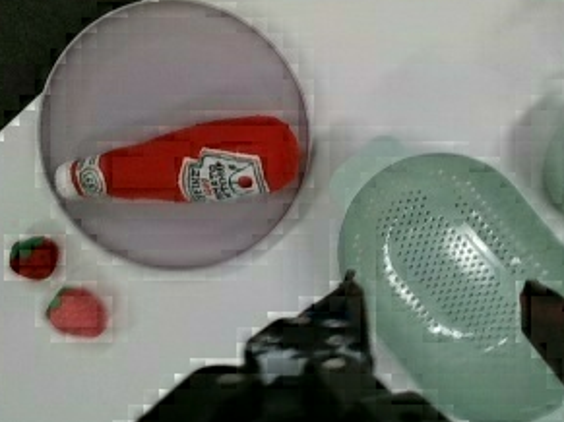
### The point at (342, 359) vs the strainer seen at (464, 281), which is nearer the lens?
The point at (342, 359)

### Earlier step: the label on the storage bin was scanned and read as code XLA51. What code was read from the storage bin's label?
XLA51

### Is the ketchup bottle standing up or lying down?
The ketchup bottle is lying on its side.

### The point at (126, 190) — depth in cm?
53.5 cm

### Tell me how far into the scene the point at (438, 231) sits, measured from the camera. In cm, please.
52.5 cm

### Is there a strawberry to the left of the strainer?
Yes, there is.

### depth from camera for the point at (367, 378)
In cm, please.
10.5 cm

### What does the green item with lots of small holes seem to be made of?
Plastic

